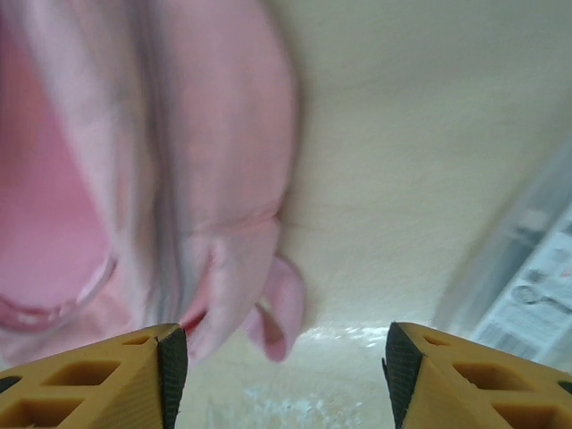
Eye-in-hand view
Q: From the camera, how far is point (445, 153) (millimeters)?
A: Roughly 158 mm from the viewpoint.
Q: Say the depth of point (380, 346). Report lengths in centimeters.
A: 18.9 cm or so.
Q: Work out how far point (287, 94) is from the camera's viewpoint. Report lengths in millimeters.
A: Looks like 173 mm.
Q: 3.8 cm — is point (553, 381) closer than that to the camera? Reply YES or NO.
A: NO.
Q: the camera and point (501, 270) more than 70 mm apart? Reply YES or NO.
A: YES.
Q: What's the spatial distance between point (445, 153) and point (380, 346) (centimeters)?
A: About 10.6 cm, straight-line.
